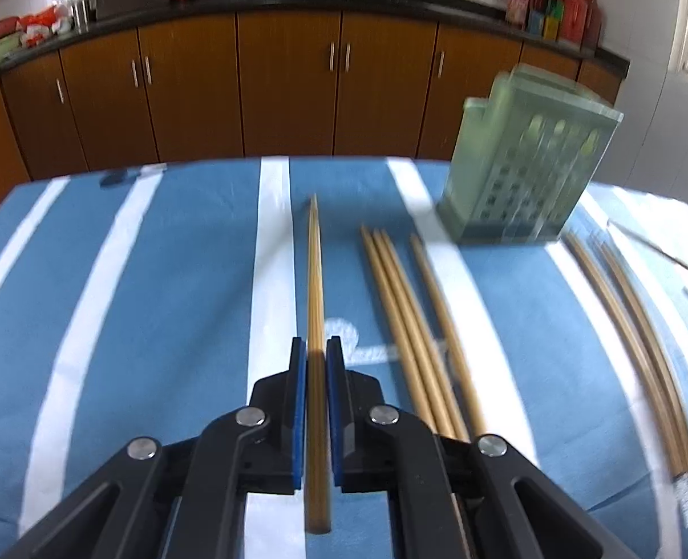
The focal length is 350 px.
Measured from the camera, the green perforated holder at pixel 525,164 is 23.3 centimetres away.
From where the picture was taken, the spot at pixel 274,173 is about 33.7 centimetres away.
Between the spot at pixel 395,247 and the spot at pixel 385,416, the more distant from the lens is the spot at pixel 395,247.
